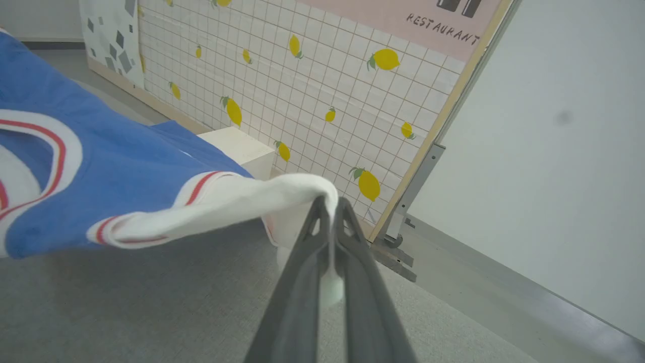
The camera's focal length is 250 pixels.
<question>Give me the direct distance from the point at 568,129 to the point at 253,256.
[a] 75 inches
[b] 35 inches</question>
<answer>b</answer>
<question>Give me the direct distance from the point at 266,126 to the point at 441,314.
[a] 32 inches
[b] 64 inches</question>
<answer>a</answer>
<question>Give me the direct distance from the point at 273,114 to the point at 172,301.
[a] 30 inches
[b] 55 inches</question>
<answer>a</answer>
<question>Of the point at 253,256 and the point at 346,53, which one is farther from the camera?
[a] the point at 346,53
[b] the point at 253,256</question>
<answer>a</answer>
